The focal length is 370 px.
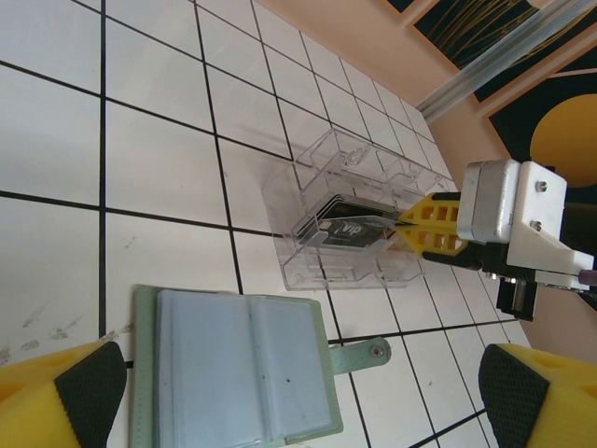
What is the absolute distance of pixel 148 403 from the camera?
0.659ft

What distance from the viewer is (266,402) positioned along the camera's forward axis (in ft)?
0.801

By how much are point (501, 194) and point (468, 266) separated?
0.272 ft

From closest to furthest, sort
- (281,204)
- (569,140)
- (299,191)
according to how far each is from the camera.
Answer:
(281,204) < (299,191) < (569,140)

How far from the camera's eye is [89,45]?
11.66 inches

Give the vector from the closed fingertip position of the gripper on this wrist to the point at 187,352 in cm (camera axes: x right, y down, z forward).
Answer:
(-6.8, 4.3, 13.0)

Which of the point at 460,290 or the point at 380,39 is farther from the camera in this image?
the point at 380,39

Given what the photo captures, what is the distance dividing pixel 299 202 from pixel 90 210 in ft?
0.672

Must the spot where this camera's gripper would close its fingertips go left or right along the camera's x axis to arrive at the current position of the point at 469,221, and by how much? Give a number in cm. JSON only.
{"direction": "right", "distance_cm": 8.8}

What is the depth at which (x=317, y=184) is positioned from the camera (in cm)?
42.3

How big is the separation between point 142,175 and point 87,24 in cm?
14.7

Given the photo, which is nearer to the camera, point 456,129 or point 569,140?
point 569,140

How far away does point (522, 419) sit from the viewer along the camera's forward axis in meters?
0.077

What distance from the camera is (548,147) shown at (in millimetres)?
715

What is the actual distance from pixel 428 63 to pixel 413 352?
64.0cm

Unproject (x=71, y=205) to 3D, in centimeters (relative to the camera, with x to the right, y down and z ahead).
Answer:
(-14.0, -1.3, 22.8)

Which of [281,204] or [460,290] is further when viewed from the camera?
[460,290]

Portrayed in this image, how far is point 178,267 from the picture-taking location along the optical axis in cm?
25.7

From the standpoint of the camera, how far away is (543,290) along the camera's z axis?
2.203 feet

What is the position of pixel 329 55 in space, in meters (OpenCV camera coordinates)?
(0.058, -0.298, 0.641)

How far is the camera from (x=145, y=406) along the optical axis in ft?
0.653

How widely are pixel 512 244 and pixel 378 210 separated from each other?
15.6 centimetres

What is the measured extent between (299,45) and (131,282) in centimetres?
48.0

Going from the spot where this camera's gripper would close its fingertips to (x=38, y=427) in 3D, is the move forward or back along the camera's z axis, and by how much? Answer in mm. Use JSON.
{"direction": "back", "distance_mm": 28}

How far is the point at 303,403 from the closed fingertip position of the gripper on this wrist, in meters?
0.195

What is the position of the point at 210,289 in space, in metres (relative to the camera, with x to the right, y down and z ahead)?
(-0.062, 0.046, 0.267)

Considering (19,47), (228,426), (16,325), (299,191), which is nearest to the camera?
(16,325)
